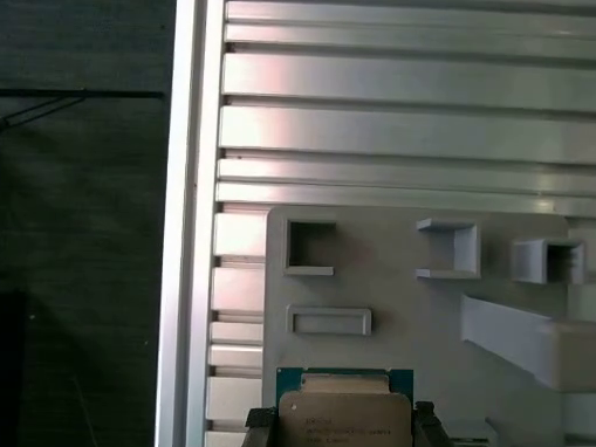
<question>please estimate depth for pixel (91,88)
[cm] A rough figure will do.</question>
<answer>approximately 124 centimeters</answer>
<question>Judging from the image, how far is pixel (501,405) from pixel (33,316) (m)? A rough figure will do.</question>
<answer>approximately 1.21 meters</answer>
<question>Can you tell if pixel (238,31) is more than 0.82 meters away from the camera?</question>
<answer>no</answer>
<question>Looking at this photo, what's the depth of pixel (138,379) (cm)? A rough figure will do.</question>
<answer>approximately 117 centimeters</answer>
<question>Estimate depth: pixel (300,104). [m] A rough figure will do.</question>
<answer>approximately 0.35 meters</answer>
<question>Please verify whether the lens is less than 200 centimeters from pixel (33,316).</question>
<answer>yes</answer>
